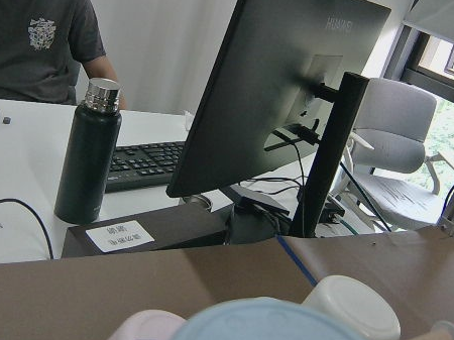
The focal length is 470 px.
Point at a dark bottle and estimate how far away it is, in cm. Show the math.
Position in the image: (98, 118)
Endpoints: (68, 146), (111, 156)
Size in pixels = √((111 - 68)² + (156 - 146)²) = 44 px
Actual size ≈ 6.5 cm
Distance from the camera = focal length × actual size / size in pixels = 470 × 6.5 / 44 = 69.4 cm
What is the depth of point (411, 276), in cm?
66.3
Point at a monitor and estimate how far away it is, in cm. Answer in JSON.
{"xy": [298, 32], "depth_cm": 64.1}
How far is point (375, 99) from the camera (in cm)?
218.2
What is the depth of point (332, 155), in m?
0.746
